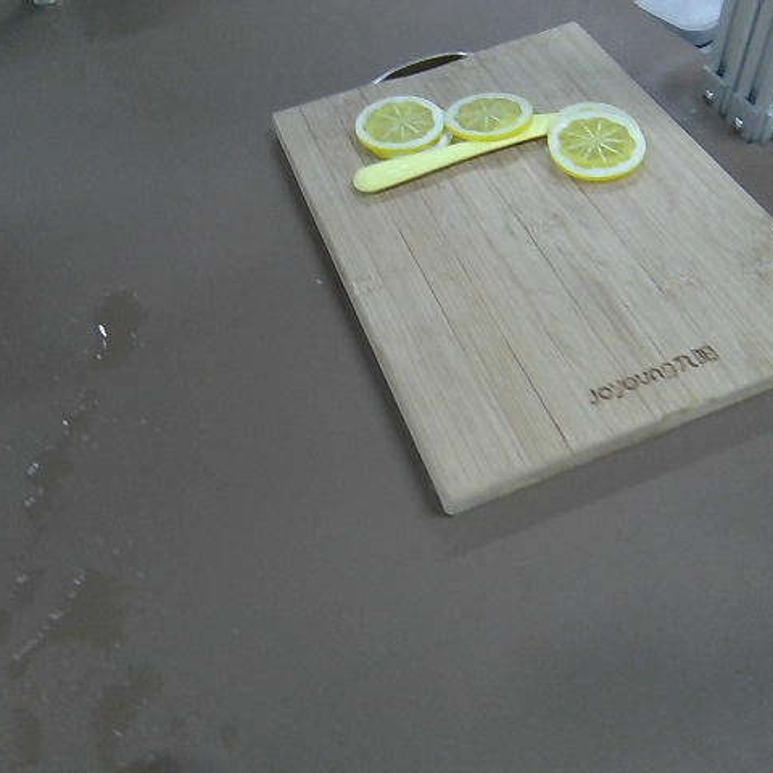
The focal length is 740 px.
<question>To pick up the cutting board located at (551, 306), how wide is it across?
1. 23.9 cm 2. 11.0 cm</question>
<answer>1. 23.9 cm</answer>
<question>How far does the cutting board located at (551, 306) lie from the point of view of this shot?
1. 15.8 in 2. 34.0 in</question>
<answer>1. 15.8 in</answer>
